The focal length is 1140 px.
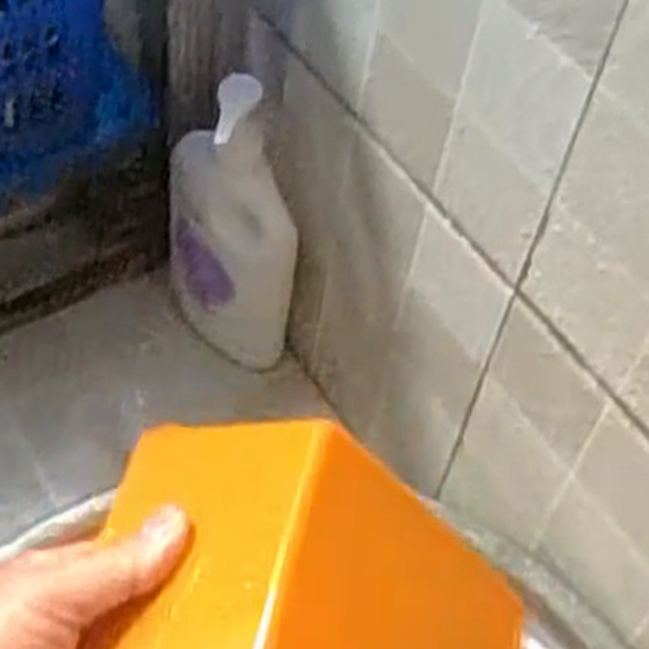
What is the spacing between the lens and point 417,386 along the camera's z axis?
75.2 cm

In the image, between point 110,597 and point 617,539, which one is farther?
point 617,539

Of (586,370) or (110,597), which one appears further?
(586,370)

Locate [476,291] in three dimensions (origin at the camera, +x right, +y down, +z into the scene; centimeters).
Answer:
(8.4, -1.9, 64.6)

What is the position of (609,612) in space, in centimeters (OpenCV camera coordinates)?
(15.1, 15.2, 64.6)

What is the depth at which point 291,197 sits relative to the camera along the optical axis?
2.606 ft

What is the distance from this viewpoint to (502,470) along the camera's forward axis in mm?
692

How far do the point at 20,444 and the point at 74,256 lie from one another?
152 millimetres

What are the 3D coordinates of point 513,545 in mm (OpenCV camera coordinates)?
(108, 126, 686)

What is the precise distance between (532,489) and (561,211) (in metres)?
0.188

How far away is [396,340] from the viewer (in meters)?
0.749

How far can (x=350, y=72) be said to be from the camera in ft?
2.181

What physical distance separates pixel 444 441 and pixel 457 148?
0.229 metres

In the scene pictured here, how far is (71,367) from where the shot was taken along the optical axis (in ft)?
2.892

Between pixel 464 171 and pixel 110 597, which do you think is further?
pixel 464 171

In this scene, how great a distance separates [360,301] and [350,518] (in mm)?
321

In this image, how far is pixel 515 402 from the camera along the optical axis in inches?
25.82

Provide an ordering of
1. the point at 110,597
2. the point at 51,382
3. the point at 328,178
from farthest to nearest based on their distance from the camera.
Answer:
the point at 51,382, the point at 328,178, the point at 110,597

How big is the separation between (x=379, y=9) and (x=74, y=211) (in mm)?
366

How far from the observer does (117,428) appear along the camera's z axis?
2.811 ft

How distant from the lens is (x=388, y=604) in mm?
474

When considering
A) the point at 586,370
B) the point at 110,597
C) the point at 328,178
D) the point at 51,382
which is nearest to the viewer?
the point at 110,597

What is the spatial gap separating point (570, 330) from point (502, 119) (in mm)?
112
